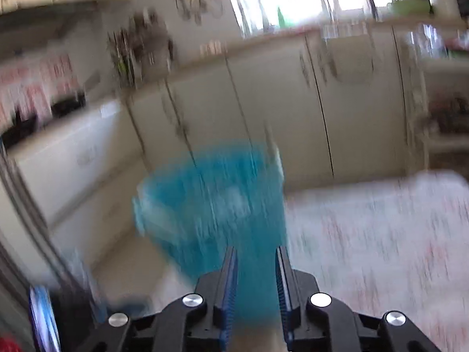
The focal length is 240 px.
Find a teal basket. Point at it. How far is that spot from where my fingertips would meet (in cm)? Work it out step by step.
Where the fingertips would meet: pixel (258, 262), depth ≈ 12.9 cm
Teal basket: pixel (212, 216), depth ≈ 17.2 cm
Forward = object depth - fingertip depth = 17.2 - 12.9 = 4.3 cm
Right of the fingertips ≈ -3.3 cm
Down from the fingertips ≈ -2.1 cm
Straight-line distance = √(forward² + right² + down²) = √(4.3² + (-3.3)² + (-2.1)²) = 5.8 cm
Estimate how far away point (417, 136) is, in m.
0.777
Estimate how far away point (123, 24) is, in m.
1.437
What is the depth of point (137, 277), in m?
1.017
